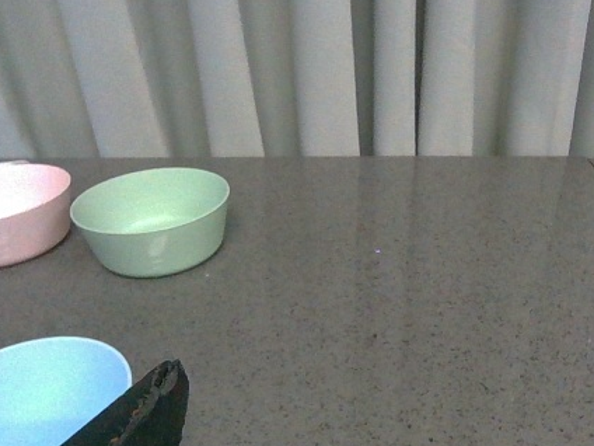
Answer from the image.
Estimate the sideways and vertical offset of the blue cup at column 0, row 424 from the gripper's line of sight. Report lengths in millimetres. 153 left, then 108 down
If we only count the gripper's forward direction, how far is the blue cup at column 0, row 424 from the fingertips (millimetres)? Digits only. 84
